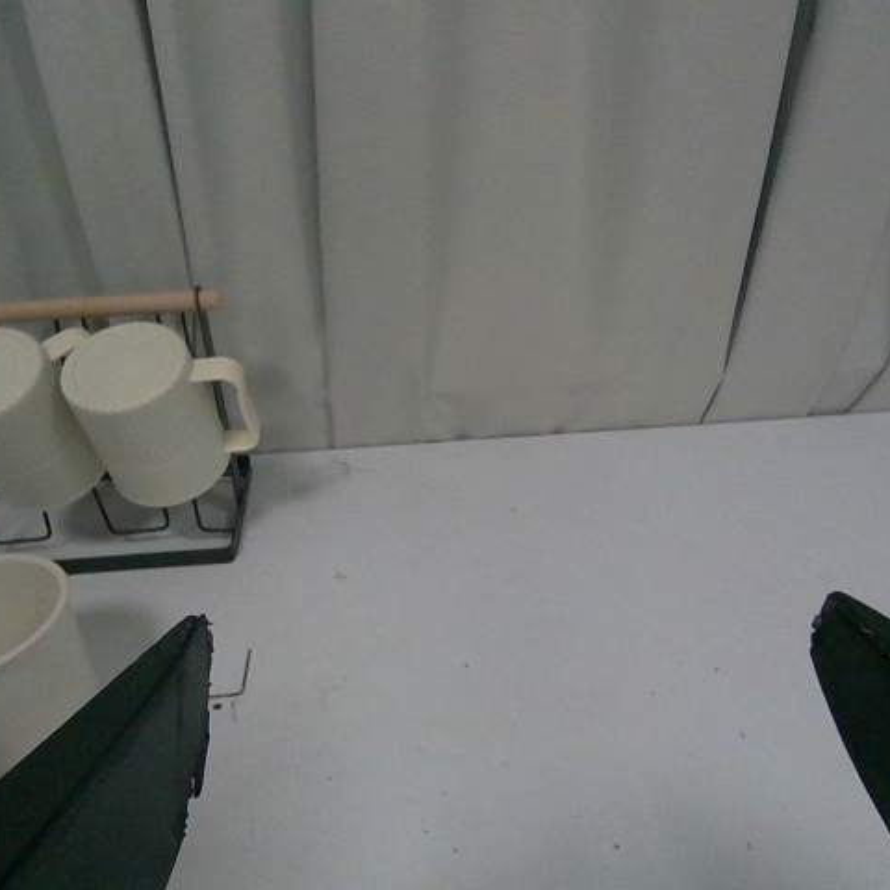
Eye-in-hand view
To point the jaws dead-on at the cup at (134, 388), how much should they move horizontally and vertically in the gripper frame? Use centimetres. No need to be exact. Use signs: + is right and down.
-18, 11
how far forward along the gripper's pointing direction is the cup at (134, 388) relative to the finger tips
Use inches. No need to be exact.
12
